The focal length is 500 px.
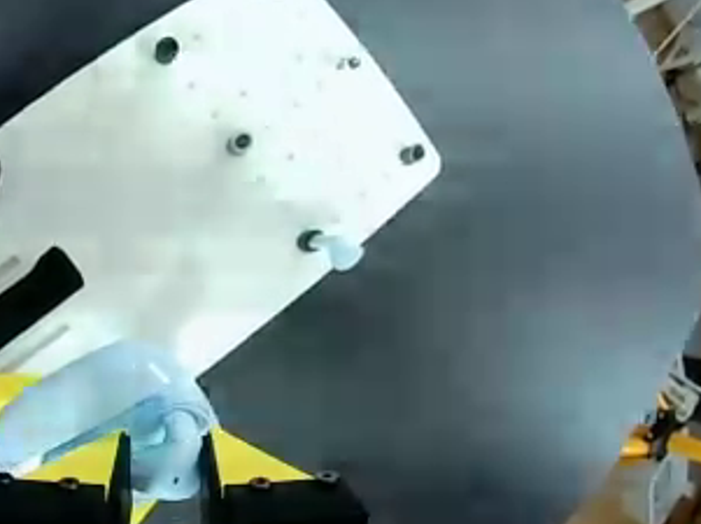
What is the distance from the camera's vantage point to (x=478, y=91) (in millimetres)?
318

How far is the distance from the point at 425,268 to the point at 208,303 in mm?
130

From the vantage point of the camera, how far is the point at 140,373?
0.117 metres

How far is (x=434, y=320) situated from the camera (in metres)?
0.297

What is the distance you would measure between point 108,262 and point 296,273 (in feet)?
0.311

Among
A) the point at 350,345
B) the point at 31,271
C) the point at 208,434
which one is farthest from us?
the point at 350,345

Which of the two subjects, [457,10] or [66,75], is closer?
[66,75]

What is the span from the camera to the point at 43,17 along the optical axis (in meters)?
0.199

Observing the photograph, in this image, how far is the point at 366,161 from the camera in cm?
27.1

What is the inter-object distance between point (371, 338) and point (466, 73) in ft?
0.608

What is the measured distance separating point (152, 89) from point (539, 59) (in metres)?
0.294

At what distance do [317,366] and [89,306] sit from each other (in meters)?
0.124

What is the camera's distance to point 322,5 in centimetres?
26.3

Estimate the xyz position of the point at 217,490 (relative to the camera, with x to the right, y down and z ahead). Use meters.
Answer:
(-0.027, 0.052, 0.100)

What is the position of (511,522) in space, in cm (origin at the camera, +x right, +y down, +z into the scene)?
(14.5, 19.9, 34.3)

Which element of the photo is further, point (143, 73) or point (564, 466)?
point (564, 466)

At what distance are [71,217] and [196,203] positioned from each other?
0.202 feet

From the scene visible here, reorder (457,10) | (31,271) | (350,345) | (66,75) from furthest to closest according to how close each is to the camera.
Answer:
(457,10) → (350,345) → (66,75) → (31,271)

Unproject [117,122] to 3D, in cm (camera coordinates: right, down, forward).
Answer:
(-10.9, -6.9, 21.2)

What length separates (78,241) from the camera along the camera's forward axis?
8.04 inches

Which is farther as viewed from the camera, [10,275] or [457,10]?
[457,10]

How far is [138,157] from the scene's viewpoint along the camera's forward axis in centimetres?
21.7

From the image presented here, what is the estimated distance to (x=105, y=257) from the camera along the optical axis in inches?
8.28
